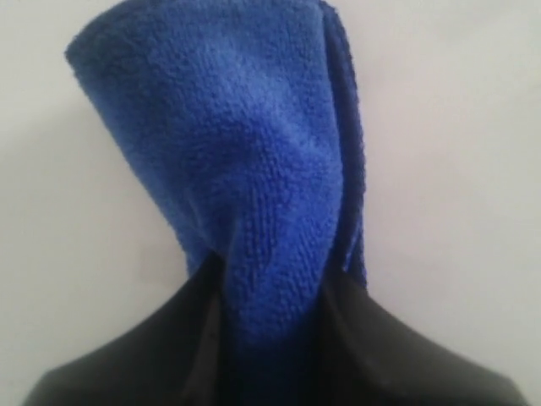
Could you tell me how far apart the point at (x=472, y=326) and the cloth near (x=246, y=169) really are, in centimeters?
Estimated: 10.5 cm.

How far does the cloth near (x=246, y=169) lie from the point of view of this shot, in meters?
0.099 m.

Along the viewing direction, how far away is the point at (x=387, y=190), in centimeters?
It's 14.7 cm away.

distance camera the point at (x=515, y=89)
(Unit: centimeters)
It's roughly 14.4 cm from the lens.

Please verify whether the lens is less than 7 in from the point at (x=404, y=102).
Yes.

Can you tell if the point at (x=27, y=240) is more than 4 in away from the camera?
Yes.

